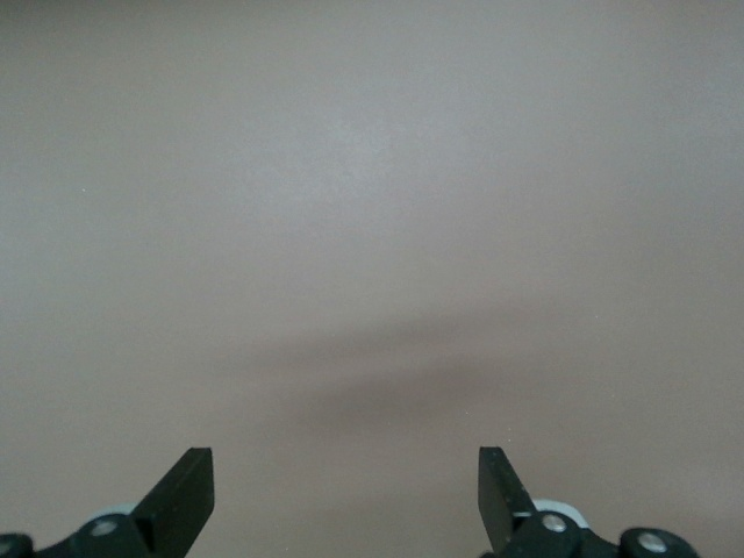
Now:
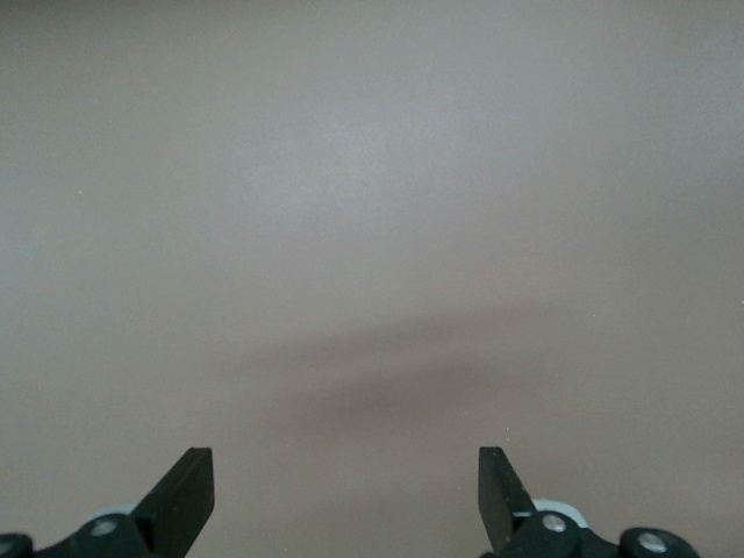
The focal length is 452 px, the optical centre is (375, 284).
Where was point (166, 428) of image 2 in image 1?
[167, 427]
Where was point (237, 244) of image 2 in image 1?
[240, 243]
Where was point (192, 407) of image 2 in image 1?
[193, 406]
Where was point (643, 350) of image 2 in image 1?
[644, 351]
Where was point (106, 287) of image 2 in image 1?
[107, 286]
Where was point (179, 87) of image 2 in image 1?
[183, 86]
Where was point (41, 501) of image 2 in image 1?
[40, 501]
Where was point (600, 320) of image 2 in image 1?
[602, 321]
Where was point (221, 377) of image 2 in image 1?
[223, 376]
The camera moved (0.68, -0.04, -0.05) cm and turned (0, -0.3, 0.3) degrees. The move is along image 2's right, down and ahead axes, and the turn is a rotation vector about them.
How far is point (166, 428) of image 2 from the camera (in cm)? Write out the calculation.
In image 1: (167, 427)
Lens distortion: small
With the camera's turn undone = (167, 427) rotated by (0, 0.3, -0.3) degrees = (171, 428)
Parallax in x = 171 − 166 = 5 px, too small to triangulate
Estimated depth ≈ 58.9 cm
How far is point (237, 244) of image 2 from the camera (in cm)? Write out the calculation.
In image 1: (240, 243)
Lens distortion: small
With the camera's turn undone = (240, 243) rotated by (0, 0.3, -0.3) degrees = (242, 244)
Parallax in x = 242 − 237 = 5 px, too small to triangulate
Estimated depth ≈ 55.9 cm
